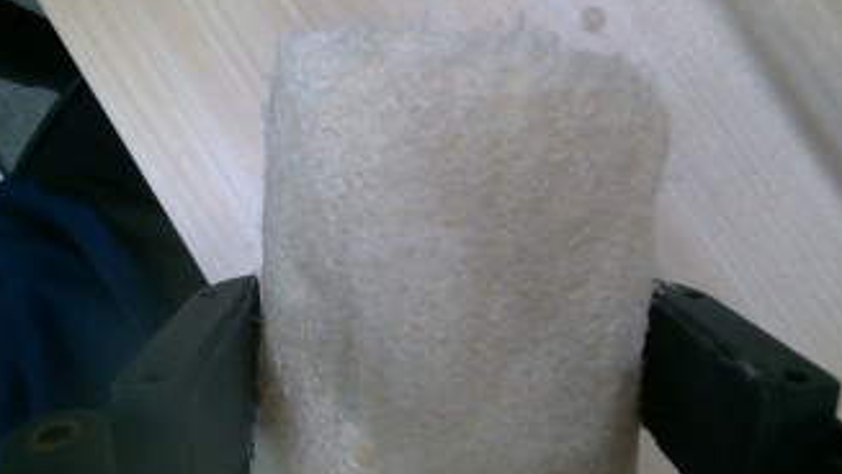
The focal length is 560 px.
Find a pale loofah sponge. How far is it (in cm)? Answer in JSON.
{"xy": [467, 145], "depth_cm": 6.6}
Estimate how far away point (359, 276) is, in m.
0.072
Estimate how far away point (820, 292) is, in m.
0.136
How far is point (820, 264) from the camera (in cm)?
13.5
